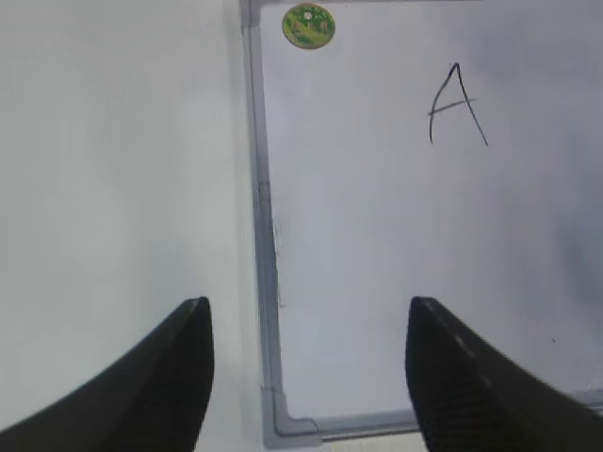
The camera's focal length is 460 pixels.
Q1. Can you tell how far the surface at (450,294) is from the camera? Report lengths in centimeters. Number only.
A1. 42.0

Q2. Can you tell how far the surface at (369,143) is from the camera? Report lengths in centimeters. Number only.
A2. 45.6

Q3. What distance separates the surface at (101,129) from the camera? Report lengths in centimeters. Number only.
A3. 44.9

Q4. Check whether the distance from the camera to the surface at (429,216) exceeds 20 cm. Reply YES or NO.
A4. YES

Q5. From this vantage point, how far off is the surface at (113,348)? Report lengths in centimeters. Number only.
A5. 39.3

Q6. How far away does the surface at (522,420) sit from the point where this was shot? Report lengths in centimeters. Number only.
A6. 6.8

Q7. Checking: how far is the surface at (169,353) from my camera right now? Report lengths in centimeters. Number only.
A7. 8.8

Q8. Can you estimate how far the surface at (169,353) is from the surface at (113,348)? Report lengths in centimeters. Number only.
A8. 34.4

